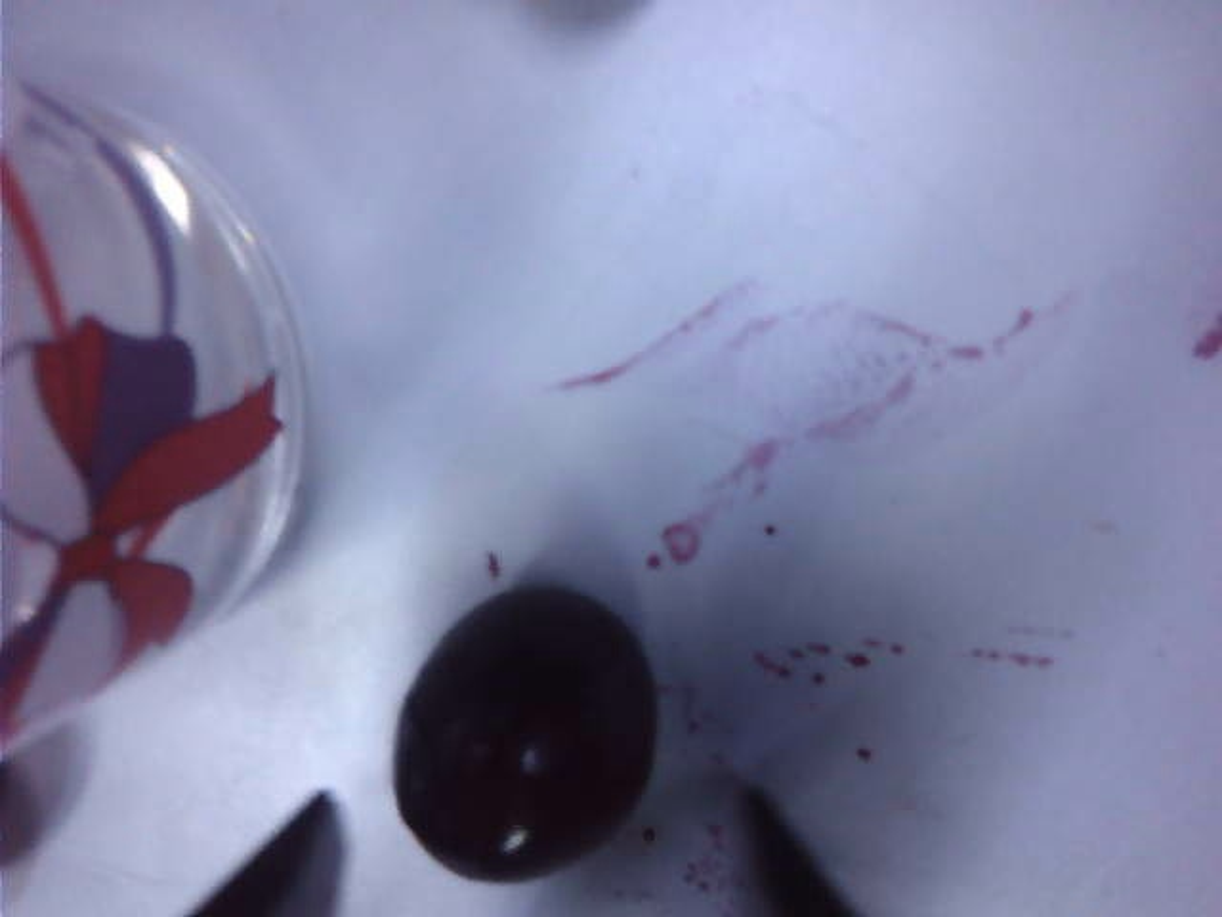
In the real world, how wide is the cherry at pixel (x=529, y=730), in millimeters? 27 millimeters.
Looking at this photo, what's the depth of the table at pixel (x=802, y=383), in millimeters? 96 millimeters.
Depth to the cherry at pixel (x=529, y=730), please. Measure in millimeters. 85 millimeters.
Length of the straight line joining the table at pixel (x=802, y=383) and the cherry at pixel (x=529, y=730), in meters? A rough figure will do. 0.05 meters.
